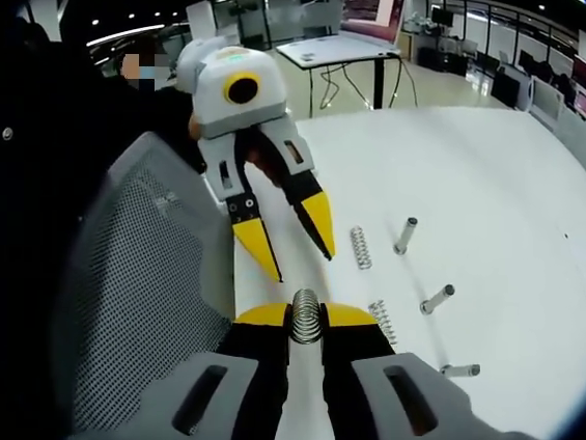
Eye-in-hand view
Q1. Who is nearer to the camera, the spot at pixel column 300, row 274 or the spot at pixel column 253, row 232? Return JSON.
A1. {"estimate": "spot at pixel column 253, row 232"}

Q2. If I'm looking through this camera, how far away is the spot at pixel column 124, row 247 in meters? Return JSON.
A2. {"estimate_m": 0.163}

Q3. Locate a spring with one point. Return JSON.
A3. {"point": [307, 321]}

